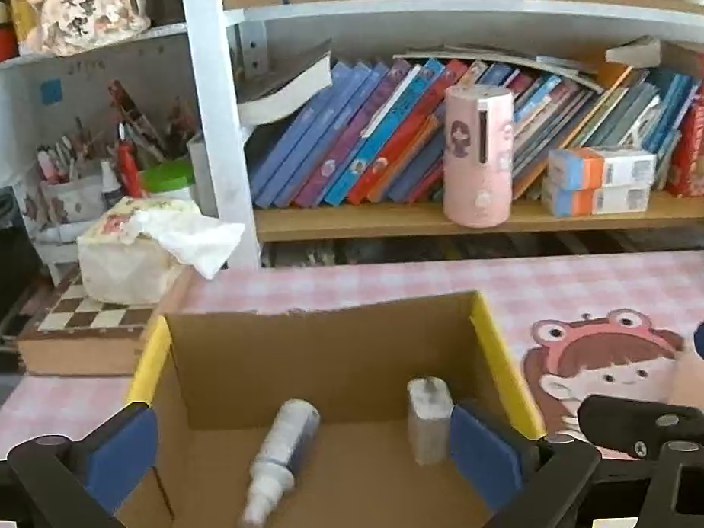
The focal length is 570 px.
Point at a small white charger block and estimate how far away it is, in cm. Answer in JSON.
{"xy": [428, 420], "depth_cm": 38.8}
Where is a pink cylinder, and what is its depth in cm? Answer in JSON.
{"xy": [478, 155], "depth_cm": 63.1}
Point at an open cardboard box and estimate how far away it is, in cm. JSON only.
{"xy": [328, 357], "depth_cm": 42.7}
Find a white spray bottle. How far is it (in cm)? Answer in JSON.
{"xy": [282, 464], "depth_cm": 38.9}
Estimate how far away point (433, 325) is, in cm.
41.0
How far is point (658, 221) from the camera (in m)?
0.670
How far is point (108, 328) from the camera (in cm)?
53.5
